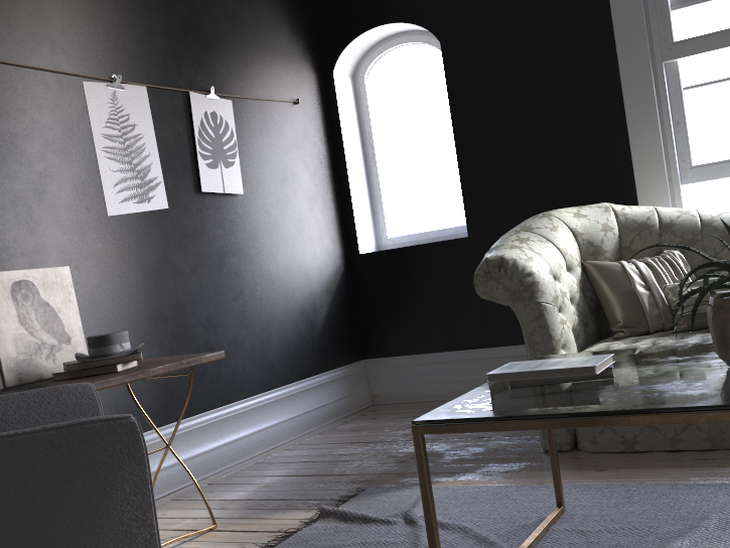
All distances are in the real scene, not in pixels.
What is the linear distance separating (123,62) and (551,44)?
267 cm

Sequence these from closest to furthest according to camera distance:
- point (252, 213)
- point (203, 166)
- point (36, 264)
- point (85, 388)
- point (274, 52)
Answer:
point (85, 388), point (36, 264), point (203, 166), point (252, 213), point (274, 52)

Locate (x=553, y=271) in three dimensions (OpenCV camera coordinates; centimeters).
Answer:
(91, -1, 435)

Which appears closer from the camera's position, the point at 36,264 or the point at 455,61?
the point at 36,264

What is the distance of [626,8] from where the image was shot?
17.4ft

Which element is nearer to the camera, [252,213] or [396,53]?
[252,213]

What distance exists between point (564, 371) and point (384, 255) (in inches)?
155

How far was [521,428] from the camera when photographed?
2090 millimetres

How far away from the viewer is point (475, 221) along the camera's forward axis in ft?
19.6

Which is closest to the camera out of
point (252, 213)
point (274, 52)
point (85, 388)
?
point (85, 388)

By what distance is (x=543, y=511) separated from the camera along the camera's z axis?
3.22 m

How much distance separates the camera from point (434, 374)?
243 inches

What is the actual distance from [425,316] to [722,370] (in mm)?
3893

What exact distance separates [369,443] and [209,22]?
2.63m

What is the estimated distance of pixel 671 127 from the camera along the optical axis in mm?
5278

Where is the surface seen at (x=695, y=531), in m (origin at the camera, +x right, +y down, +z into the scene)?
(1.01, 0.79, 2.77)

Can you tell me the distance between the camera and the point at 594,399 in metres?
2.17

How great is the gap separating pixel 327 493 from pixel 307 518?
396mm

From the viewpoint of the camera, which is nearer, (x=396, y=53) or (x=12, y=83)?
(x=12, y=83)

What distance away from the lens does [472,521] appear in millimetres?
3212

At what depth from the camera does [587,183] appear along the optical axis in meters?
5.63

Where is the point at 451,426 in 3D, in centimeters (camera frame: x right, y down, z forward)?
(21, 37, 217)

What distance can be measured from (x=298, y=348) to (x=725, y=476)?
2929mm
